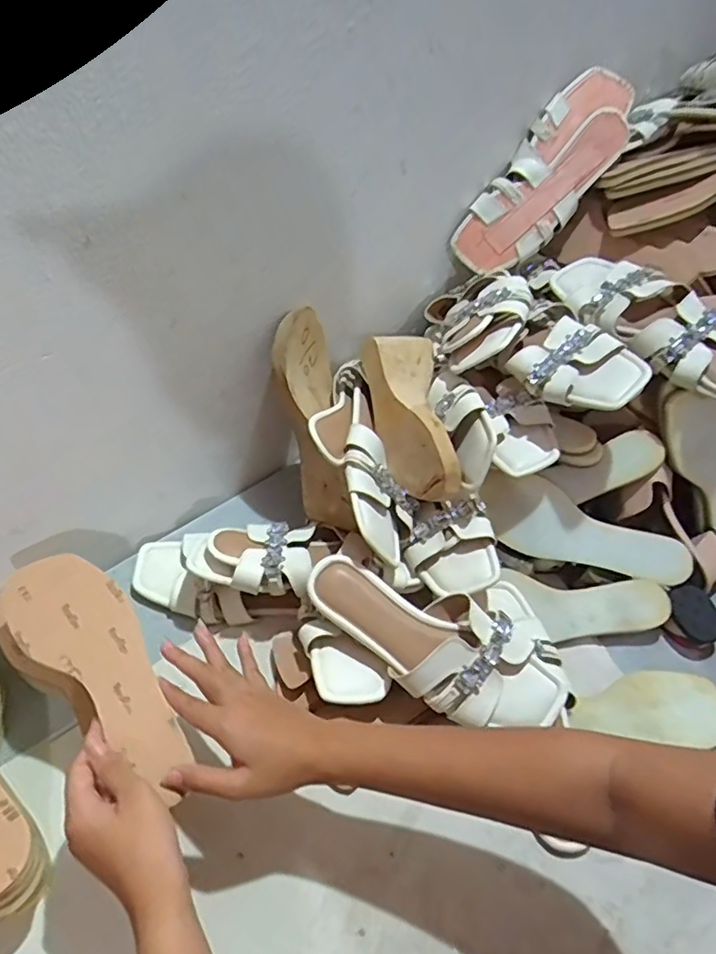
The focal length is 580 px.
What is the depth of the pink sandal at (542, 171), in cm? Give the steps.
Edge pixels: (624, 79), (470, 270)
True size ≈ 29.0 cm
Apparent size = sqrt((624 - 470)^2 + (270 - 79)^2) = 245 px
Distance = focal length * true size / apparent size = 580 * 29.0 / 245 = 68.7 cm
